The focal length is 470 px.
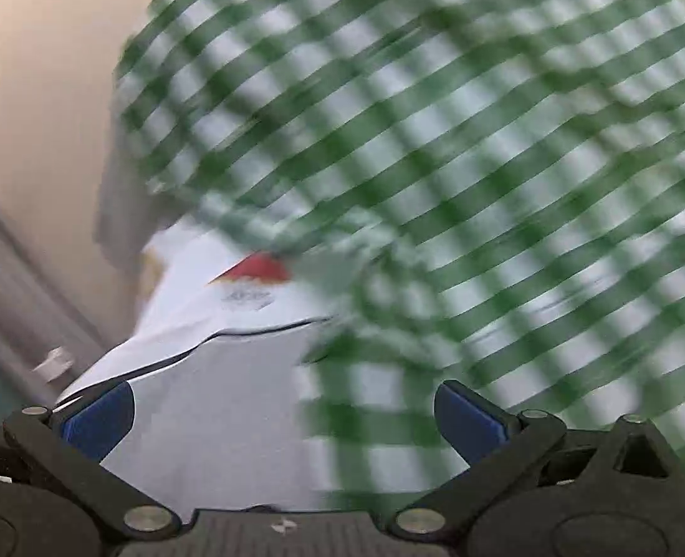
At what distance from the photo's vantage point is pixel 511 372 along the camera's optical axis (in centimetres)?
36.3

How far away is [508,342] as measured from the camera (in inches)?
15.22

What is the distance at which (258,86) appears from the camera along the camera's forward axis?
421mm

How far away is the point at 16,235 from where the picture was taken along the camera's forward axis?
66.5 cm

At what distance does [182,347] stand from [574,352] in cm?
30.3

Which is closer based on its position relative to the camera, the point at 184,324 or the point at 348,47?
the point at 184,324

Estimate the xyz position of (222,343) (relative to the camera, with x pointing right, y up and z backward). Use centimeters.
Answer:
(-7.7, -4.2, -29.1)

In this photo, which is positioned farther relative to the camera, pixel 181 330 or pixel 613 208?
pixel 613 208

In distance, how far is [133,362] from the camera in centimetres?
28.1

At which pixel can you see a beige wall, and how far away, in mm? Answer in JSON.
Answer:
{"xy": [20, 10], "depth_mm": 503}

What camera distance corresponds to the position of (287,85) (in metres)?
0.421

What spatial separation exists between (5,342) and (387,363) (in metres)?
0.573

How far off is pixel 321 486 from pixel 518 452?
15.6 cm

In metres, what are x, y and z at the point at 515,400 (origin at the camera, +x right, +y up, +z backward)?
(0.138, -0.096, -0.342)

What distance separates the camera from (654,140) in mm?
386

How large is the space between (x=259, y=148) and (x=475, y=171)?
0.214 metres

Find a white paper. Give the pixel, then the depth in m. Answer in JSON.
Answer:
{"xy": [238, 304], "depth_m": 0.323}

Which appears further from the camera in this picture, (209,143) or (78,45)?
(78,45)

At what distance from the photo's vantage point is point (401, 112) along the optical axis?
429 millimetres
